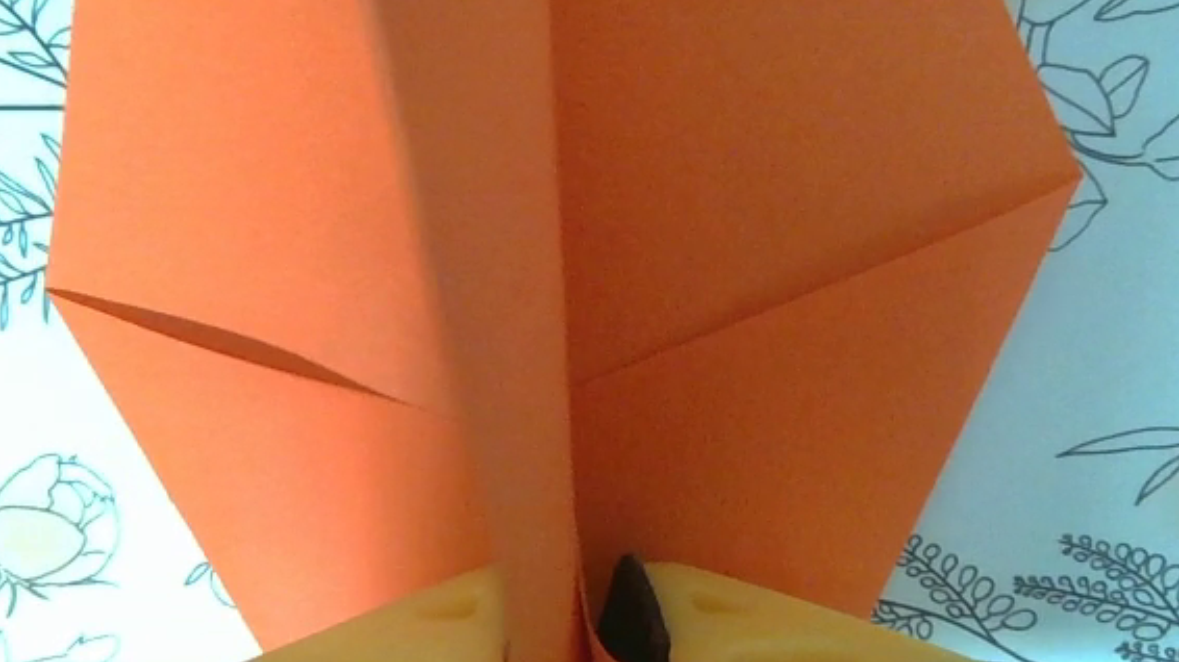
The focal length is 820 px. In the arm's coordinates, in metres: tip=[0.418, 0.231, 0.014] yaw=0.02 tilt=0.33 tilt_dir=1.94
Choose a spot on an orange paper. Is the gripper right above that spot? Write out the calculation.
Orange paper: pixel (592, 194)
Spot straight below the gripper: (587, 598)
Offset right in the picture ≈ 0.002 m
Offset up in the picture ≈ 0.046 m
Picture right, in the arm's axes = (cos(yaw), sin(yaw)) = (cos(0.02), sin(0.02)) = (1.000, 0.020)
Picture up, in the arm's axes = (-sin(yaw), cos(yaw)) = (-0.020, 1.000)
Move = offset right · picture right + offset up · picture up = 0.002 · (1.000, 0.020) + 0.046 · (-0.020, 1.000) = (0.001, 0.046) m
New position = tip + move = (0.418, 0.231) + (0.001, 0.046) = (0.419, 0.277) m
Length of the move = √(0.001² + 0.046²) = 0.046 m
Lined up (within 0.02 m)? 0.046 ≥ 0.02, so no
